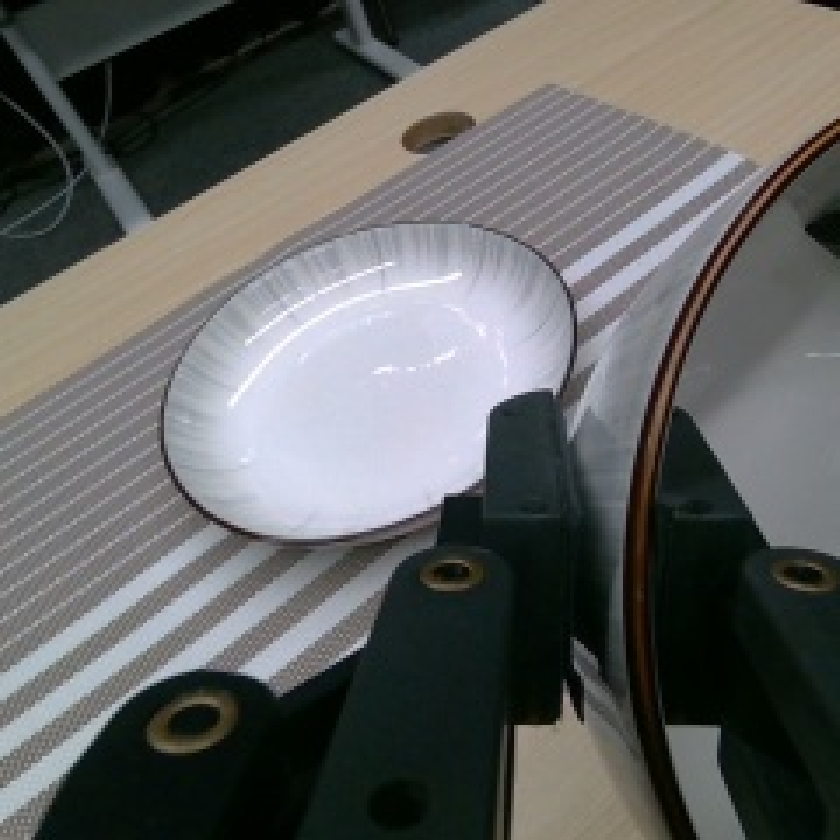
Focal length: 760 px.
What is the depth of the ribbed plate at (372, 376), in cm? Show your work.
True size ≈ 17.9 cm
Opposite edges: (194, 502), (540, 257)
Size in the image = sqrt((540 - 194)^2 + (502 - 257)^2) = 424 px
Depth = focal length * true size / size in the image = 760 * 17.9 / 424 = 32.1 cm
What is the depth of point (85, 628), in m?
0.301
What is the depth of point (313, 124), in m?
1.941
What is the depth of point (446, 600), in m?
0.065
